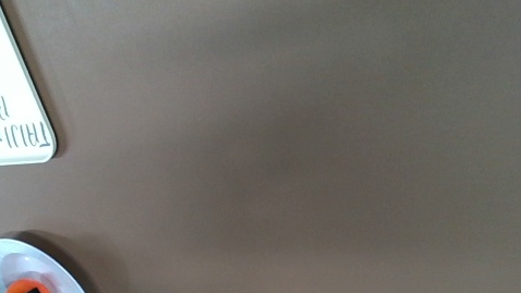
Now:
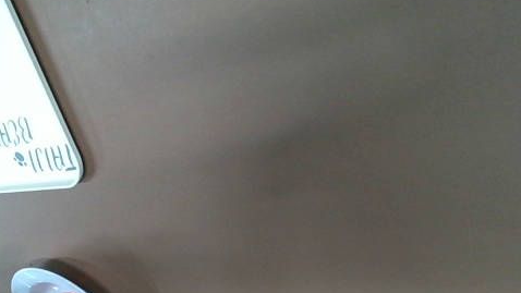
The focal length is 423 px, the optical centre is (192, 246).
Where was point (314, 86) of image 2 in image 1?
[258, 78]
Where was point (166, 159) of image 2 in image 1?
[132, 138]
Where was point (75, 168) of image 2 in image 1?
[49, 144]
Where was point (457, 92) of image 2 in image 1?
[367, 88]
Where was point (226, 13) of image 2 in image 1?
[185, 13]
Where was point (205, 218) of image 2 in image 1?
[166, 191]
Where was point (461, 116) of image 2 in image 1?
[371, 107]
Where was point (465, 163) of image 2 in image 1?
[375, 146]
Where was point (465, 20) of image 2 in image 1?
[371, 31]
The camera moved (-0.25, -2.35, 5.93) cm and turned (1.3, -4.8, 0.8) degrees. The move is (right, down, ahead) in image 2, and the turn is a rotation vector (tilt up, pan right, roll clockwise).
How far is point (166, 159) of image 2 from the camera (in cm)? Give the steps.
Same point in image 1: (132, 138)
Lens distortion: small
With the camera's turn undone = (132, 138) rotated by (-1.3, 4.8, -0.8) degrees = (167, 150)
Parallax in y = 150 − 159 = -9 px, too small to triangulate
Estimated depth ≈ 40.6 cm
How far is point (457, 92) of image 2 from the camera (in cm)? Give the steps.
Same point in image 1: (367, 88)
Lens distortion: small
With the camera's turn undone = (367, 88) rotated by (-1.3, 4.8, -0.8) degrees = (406, 90)
Parallax in x = 406 − 457 = -51 px
Pixels from centre = 406 − 192 = 214 px
Depth = (focal length × move right − pixels from centre × move ahead) ÷ parallax = (423 × (-0.25) − 214 × 5.93) ÷ (-51) = (-105.75 − 1269.02) ÷ (-51) = -1374.77 ÷ (-51) = 27.0 cm
